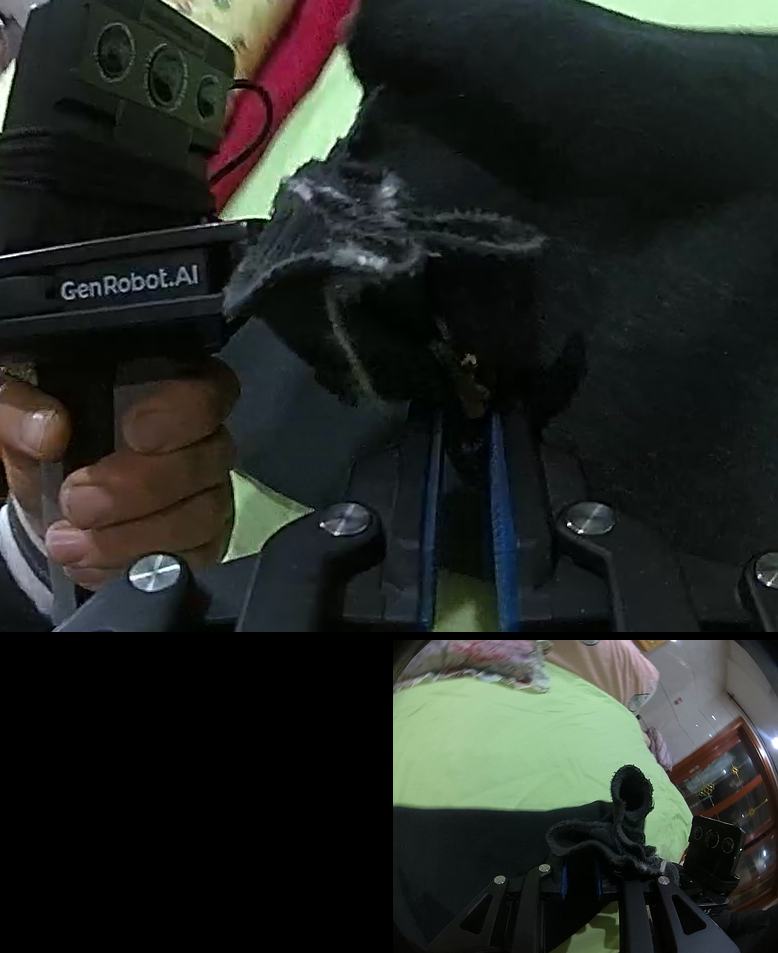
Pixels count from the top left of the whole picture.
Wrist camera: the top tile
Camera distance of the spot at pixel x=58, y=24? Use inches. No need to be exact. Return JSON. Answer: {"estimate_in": 5}
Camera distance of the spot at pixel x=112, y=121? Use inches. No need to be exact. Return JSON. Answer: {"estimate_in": 5}
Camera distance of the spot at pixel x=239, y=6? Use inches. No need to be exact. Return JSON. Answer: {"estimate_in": 26}
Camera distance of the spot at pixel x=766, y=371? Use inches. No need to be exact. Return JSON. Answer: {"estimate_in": 4}
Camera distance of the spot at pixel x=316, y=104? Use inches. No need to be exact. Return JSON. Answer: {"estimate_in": 24}
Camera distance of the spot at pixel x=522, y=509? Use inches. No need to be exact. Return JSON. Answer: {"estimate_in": 3}
